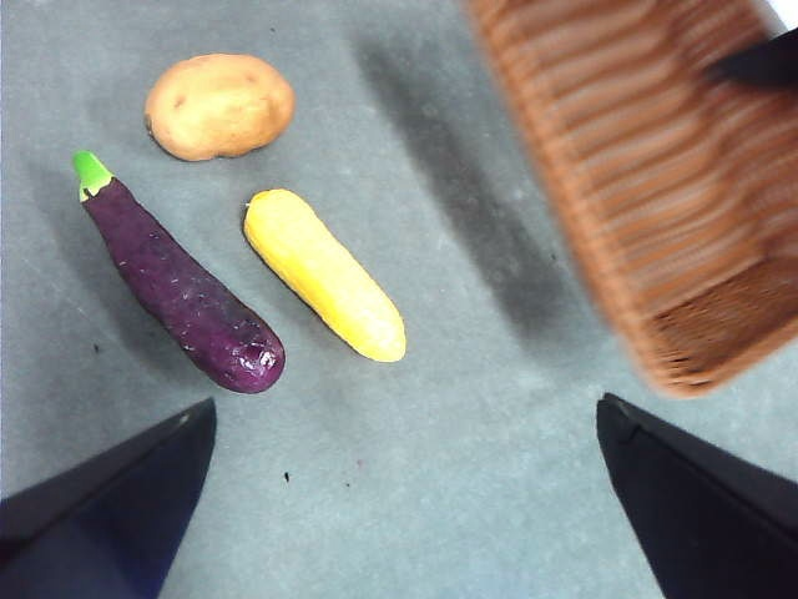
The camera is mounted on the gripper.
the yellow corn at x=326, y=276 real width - 4.1 centimeters.
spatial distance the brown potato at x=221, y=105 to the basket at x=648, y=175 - 28.2 centimeters.
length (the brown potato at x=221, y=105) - 9.4 centimeters.
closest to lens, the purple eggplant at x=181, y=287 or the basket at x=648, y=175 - The purple eggplant.
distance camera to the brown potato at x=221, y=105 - 35.0 centimeters.
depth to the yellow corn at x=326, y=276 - 33.9 centimeters.
